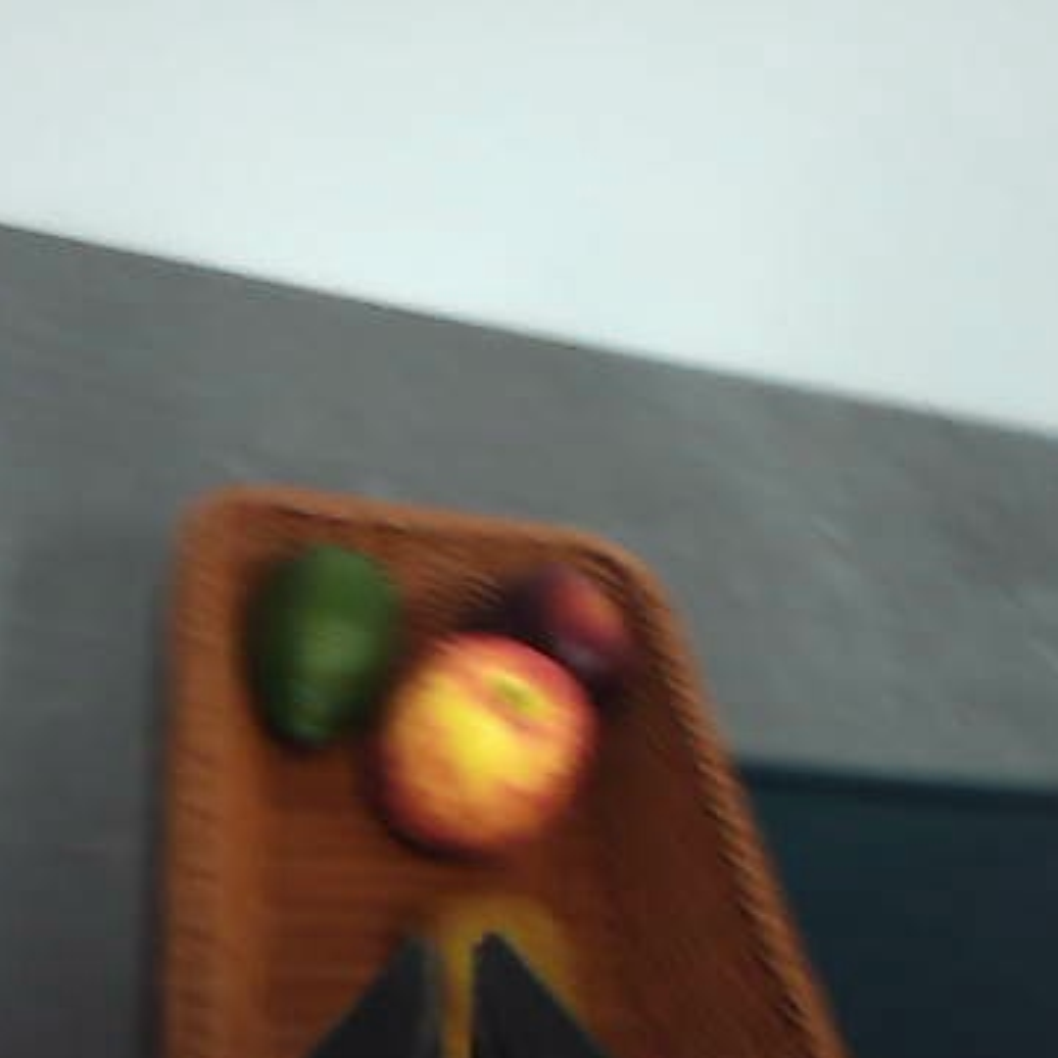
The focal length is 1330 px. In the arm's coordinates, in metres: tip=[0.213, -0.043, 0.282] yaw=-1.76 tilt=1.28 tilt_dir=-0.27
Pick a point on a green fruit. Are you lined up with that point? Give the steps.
Green fruit: at (318, 642)
Spot straight below the gripper: below the image
Error right in the image ≈ -0.001 m
Error up in the image ≈ 0.289 m
Image right, in the arm's axes = (cos(yaw), sin(yaw)) = (cos(-1.76), sin(-1.76)) = (-0.188, -0.982)
Image up, in the arm's axes = (-sin(yaw), cos(yaw)) = (0.982, -0.188)
Move = error right × image right + error up × image up = -0.001 × (-0.188, -0.982) + 0.289 × (0.982, -0.188) = (0.284, -0.053) m
New position = tip + move = (0.213, -0.043) + (0.284, -0.053) = (0.497, -0.096) m
Length of the move = √(0.284² + (-0.053)²) = 0.289 m
Lined up (within 0.02 m)? 0.289 ≥ 0.02, so no
